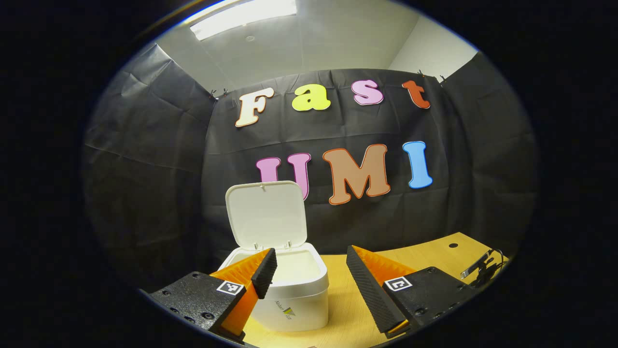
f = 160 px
farther target (the spot at (296,192), the spot at (198,129)): The spot at (198,129)
more distant of the spot at (285,118) / the spot at (297,185): The spot at (285,118)
distance camera to the spot at (340,227): 73.5 centimeters
